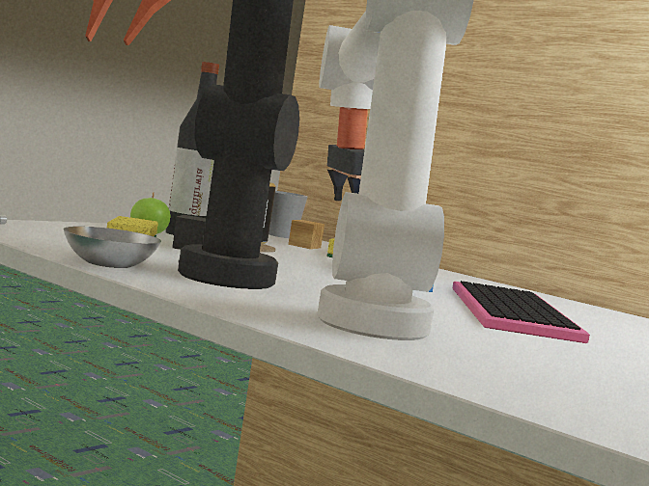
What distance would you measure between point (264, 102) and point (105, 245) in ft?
0.857

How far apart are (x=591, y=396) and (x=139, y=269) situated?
0.583 meters

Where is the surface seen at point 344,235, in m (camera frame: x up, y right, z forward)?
(0.008, 0.021, 0.957)

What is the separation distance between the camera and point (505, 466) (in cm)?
159.1

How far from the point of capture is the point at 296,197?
5.781 ft

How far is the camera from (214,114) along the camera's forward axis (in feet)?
3.676

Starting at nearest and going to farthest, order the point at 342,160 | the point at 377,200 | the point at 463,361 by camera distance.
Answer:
the point at 463,361, the point at 377,200, the point at 342,160

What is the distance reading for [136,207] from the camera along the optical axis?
148.5cm

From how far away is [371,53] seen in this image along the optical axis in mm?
1201

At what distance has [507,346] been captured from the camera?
1.021 meters

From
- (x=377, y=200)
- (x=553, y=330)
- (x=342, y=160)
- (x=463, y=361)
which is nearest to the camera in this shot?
(x=463, y=361)

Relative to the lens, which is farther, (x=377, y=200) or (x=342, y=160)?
(x=342, y=160)

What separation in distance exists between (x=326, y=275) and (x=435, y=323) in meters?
0.298

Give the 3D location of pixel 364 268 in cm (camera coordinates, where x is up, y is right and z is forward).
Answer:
(-2.7, 4.3, 96.8)

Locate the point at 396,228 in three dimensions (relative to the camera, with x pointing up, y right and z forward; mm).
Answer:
(16, 76, 959)

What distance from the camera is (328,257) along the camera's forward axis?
1.572 m

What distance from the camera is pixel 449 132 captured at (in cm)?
166.8

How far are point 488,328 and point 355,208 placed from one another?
0.269 m

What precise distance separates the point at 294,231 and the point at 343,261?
0.714m

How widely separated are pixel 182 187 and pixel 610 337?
2.432ft

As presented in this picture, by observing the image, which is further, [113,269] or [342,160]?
[342,160]

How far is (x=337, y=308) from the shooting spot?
967 mm
